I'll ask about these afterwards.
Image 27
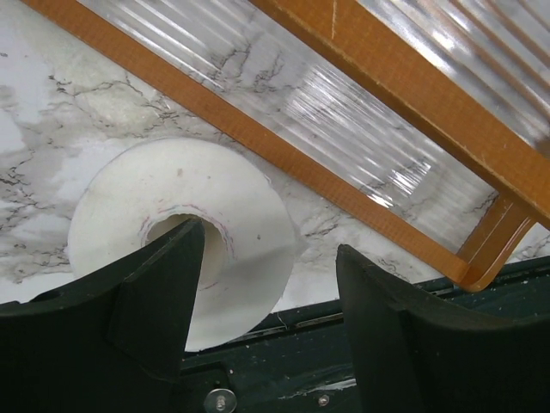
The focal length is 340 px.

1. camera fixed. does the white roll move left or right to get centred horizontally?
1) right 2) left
1
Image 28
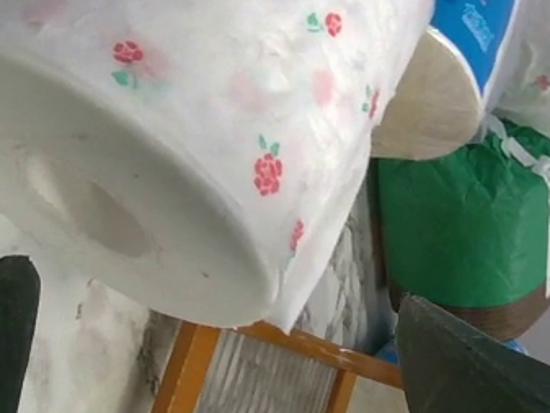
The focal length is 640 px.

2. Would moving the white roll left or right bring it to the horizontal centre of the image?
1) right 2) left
1
